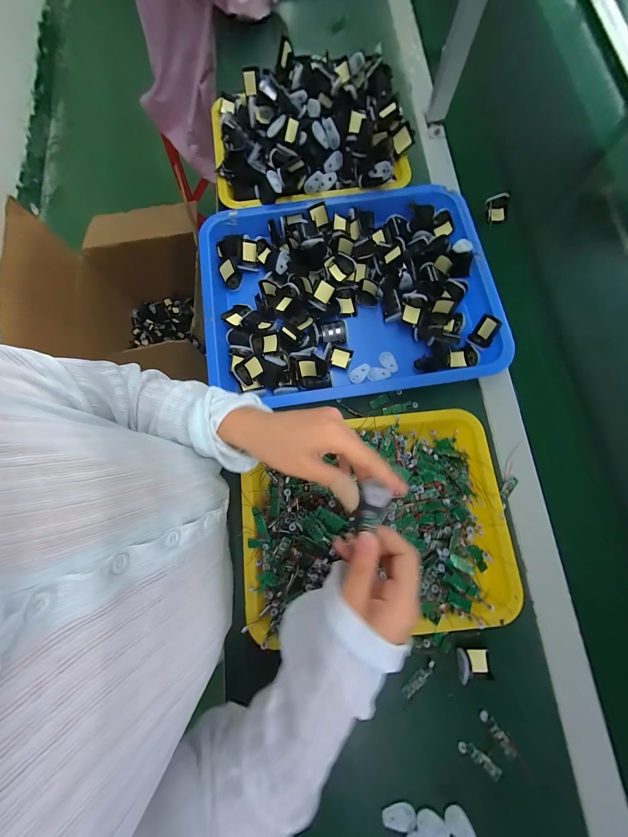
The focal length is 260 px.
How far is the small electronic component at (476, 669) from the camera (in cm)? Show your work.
Endpoints: (466, 648), (466, 685)
True size ≈ 4.4 cm
Apparent size = 685 − 648 = 37 px
Distance from the camera = focal length × true size ÷ apparent size = 260 × 4.4 ÷ 37 = 30.9 cm
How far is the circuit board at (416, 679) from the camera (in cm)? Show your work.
Endpoints: (435, 661), (403, 696)
True size ≈ 5.6 cm
Apparent size = √((435 − 403)² + (696 − 661)²) = 47 px
Distance from the camera = focal length × true size ÷ apparent size = 260 × 5.6 ÷ 47 = 31.0 cm
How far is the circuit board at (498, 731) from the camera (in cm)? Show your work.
Endpoints: (480, 709), (516, 759)
True size ≈ 7.1 cm
Apparent size = √((516 − 480)² + (759 − 709)²) = 62 px
Distance from the camera = focal length × true size ÷ apparent size = 260 × 7.1 ÷ 62 = 29.8 cm
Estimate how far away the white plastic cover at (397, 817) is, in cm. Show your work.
Endpoints: (381, 817), (416, 817)
True size ≈ 3.9 cm
Apparent size = 416 − 381 = 35 px
Distance from the camera = focal length × true size ÷ apparent size = 260 × 3.9 ÷ 35 = 29.0 cm
